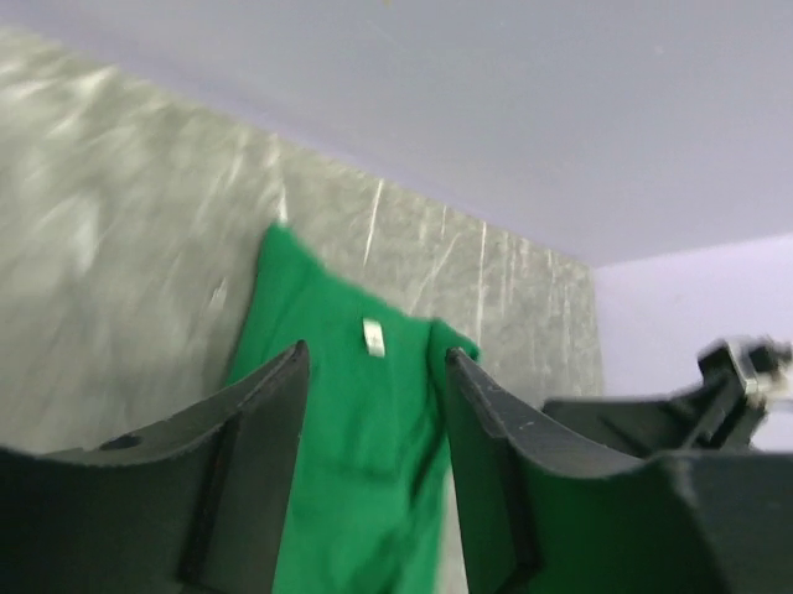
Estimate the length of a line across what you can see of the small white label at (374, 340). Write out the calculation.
Actual span: about 2.2 cm
Edges: (370, 320), (377, 355)
Span in pixels = sqrt((377 - 370)^2 + (355 - 320)^2) = 36 px
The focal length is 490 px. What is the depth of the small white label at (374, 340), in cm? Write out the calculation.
Distance from the camera = focal length * actual span / span in pixels = 490 * 2.2 / 36 = 29.9 cm
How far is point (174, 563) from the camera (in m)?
0.066
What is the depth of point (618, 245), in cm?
59.8
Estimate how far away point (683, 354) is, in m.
0.656
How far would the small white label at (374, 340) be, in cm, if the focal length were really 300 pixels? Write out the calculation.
Distance from the camera = focal length * actual span / span in pixels = 300 * 2.2 / 36 = 18.3 cm
